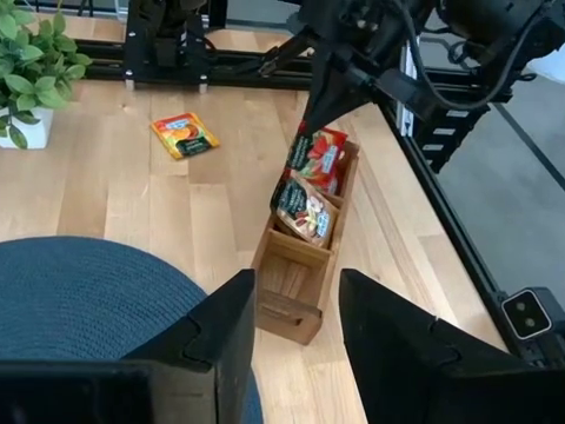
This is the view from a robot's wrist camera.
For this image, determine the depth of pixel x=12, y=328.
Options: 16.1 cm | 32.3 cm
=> 32.3 cm
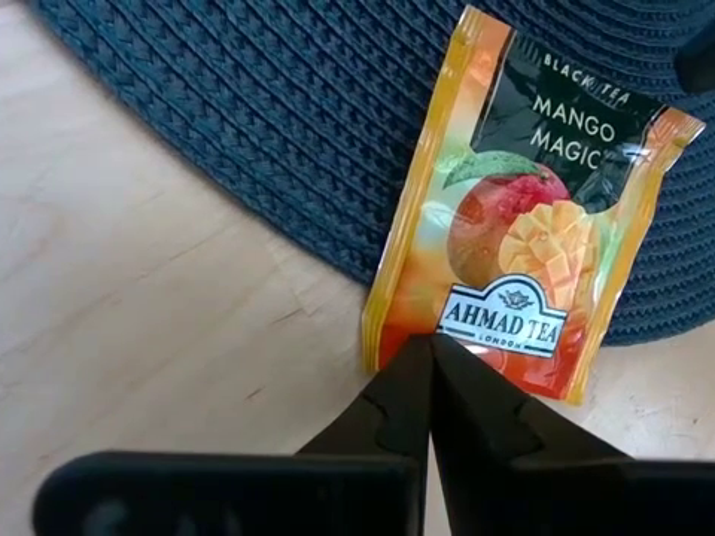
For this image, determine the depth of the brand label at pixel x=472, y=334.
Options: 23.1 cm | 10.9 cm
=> 10.9 cm
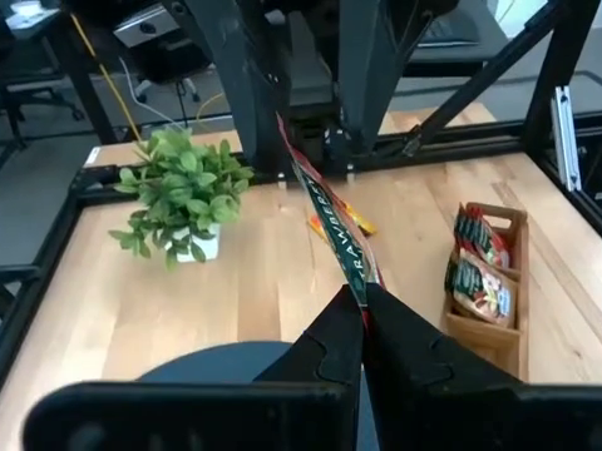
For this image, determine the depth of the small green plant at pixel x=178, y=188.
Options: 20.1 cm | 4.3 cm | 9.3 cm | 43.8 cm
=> 43.8 cm
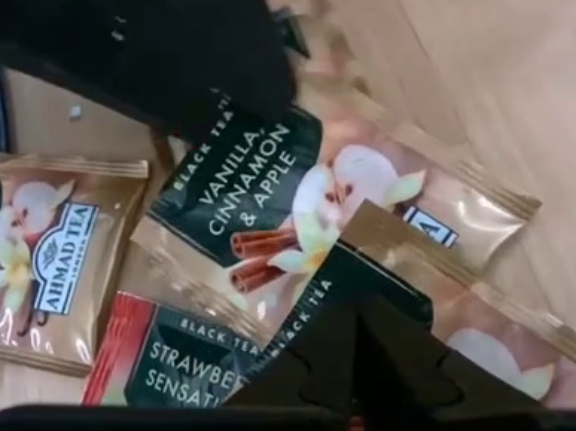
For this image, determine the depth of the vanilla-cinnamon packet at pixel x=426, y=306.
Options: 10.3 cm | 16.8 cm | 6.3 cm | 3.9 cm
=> 10.3 cm
